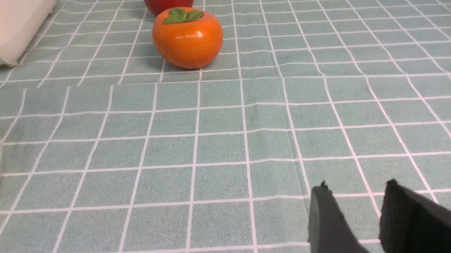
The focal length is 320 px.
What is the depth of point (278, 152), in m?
0.295
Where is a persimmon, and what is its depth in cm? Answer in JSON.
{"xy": [187, 37], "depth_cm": 35.9}
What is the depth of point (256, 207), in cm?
25.2
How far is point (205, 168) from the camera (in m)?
0.283
